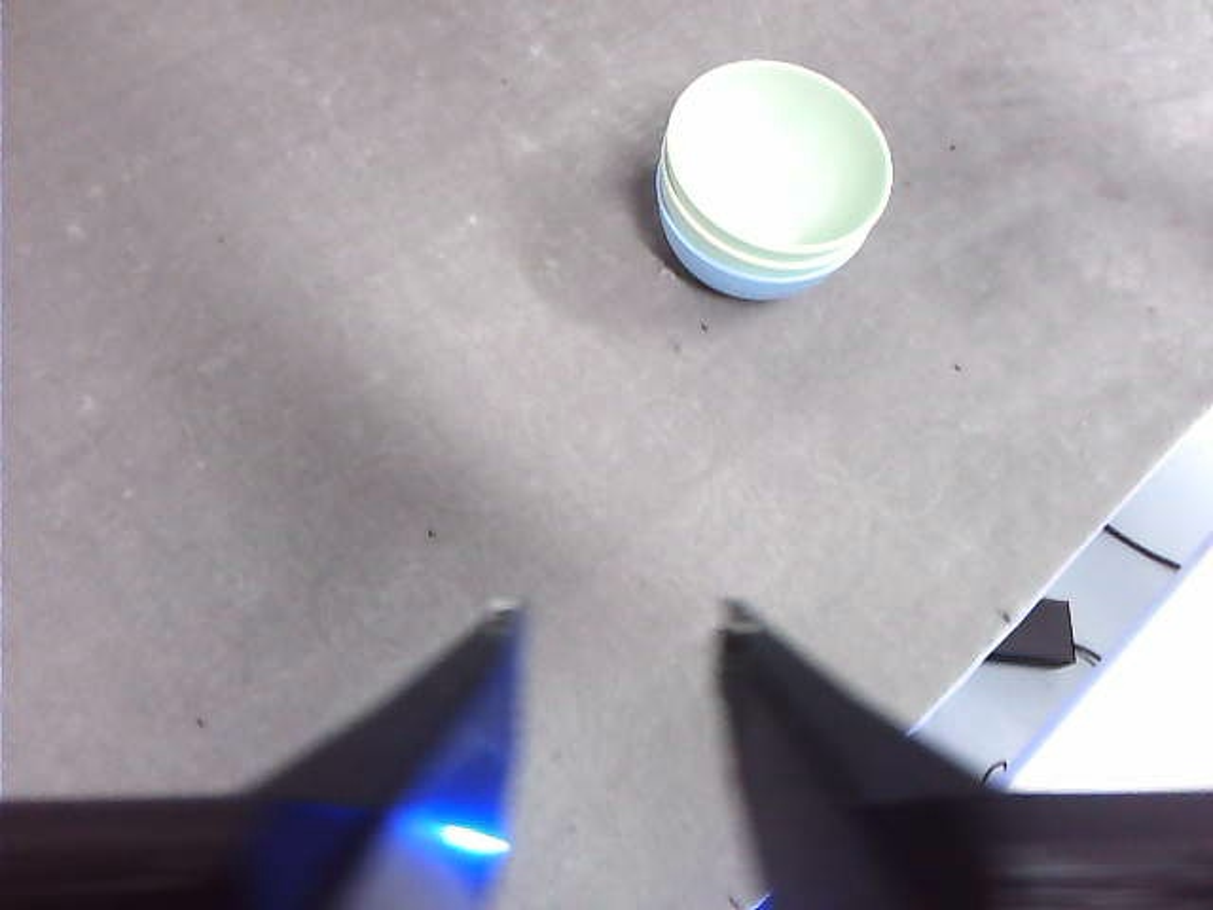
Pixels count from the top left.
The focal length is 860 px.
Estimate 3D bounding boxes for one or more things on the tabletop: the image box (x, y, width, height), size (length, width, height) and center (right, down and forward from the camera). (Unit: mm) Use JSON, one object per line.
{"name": "blue bowl", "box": [656, 173, 182, 128], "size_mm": [124, 37, 39], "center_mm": [79, -122, 560]}

